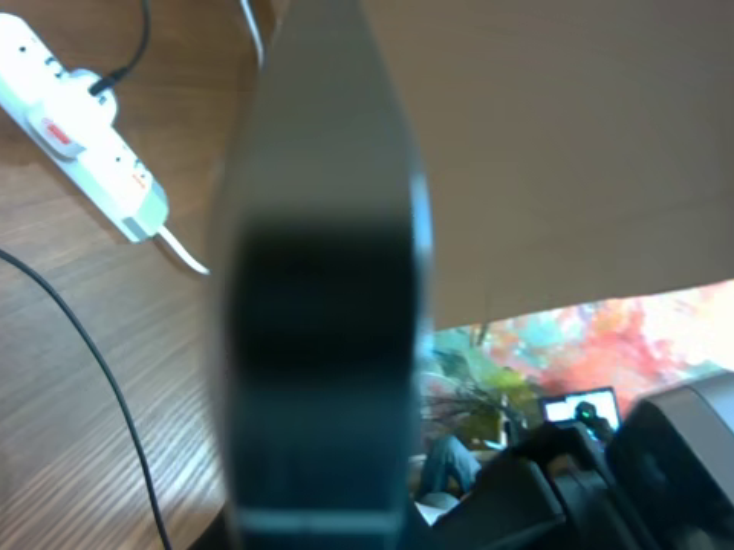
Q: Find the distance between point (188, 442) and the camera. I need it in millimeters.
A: I'd estimate 472 millimeters.
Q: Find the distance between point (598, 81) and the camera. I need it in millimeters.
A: I'd estimate 776 millimeters.
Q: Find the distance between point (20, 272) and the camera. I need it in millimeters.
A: I'd estimate 347 millimeters.
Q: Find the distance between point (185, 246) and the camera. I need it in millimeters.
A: I'd estimate 528 millimeters.
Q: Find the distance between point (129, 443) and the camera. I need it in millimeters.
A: I'd estimate 407 millimeters.
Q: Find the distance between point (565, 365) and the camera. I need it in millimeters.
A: I'd estimate 2389 millimeters.
